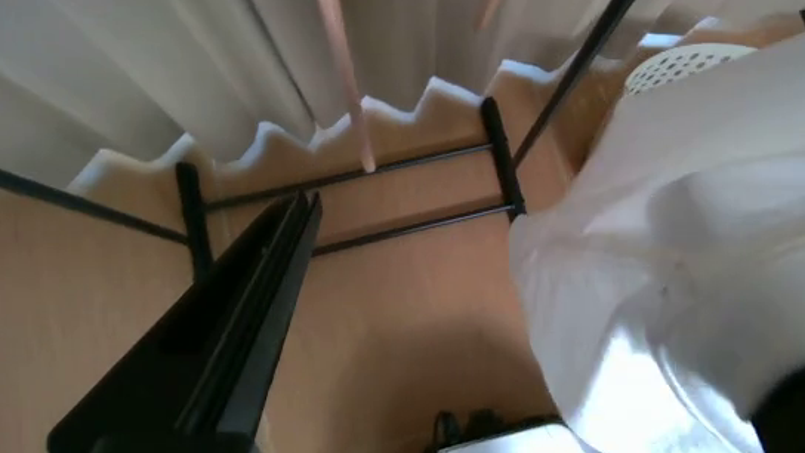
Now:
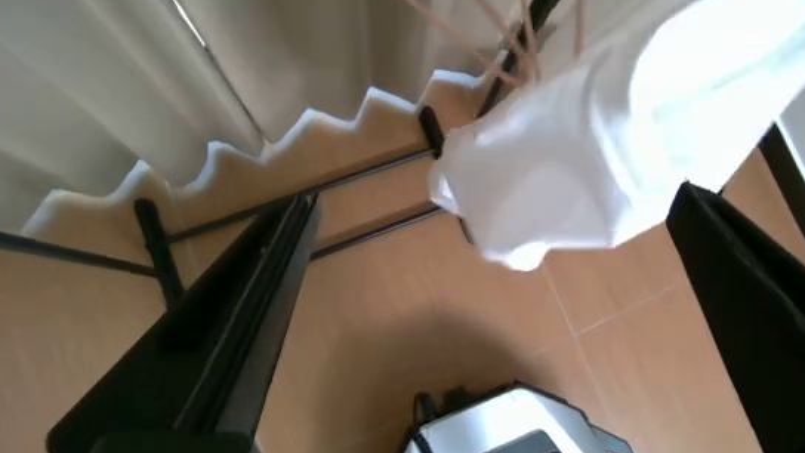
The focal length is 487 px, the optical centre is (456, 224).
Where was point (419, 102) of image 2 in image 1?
[483, 93]
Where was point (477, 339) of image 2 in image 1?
[514, 358]
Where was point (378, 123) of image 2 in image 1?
[437, 113]
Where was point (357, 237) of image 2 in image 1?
[398, 231]
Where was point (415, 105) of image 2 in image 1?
[478, 96]
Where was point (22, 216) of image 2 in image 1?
[71, 172]
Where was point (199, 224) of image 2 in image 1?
[238, 198]
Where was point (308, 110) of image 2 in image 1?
[365, 97]
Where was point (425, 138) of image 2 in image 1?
[484, 131]
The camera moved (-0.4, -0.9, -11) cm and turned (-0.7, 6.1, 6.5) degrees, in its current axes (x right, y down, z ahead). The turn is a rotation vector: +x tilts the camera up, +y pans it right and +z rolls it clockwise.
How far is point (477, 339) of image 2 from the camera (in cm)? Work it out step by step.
In image 1: (514, 358)
Lens distortion: small
Corrected for the turn = (514, 358) rotated by (0.7, -6.1, -6.5) degrees = (476, 346)
Parallax in y = 346 - 339 = 7 px, too small to triangulate
Estimated depth ≈ 127.6 cm
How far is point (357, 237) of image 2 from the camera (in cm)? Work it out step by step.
In image 1: (398, 231)
Lens distortion: small
Corrected for the turn = (398, 231) rotated by (0.7, -6.1, -6.5) degrees = (346, 235)
Parallax in x = 346 - 357 = -11 px
Pixels from centre = 346 - 456 = -110 px
Depth = (focal length * move right - pixels from centre * move ahead) / parallax = (487 * (-0.4) - (-110) * (-11)) / (-11) = (-194.8 - 1210) / (-11) = -1404.8 / (-11) = 127.7 cm
